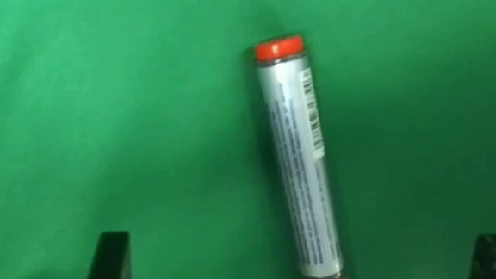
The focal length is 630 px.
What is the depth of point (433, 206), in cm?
25.0
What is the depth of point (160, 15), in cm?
22.3
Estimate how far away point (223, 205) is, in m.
0.242
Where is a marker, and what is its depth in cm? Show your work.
Pixel: (283, 70)
Edge pixels: (288, 204), (329, 196)
Size in pixels = sqrt((329 - 288)^2 + (204 - 196)^2) = 42 px
Real size: about 1.5 cm
Depth = focal length * real size / size in pixels = 630 * 1.5 / 42 = 22.5 cm
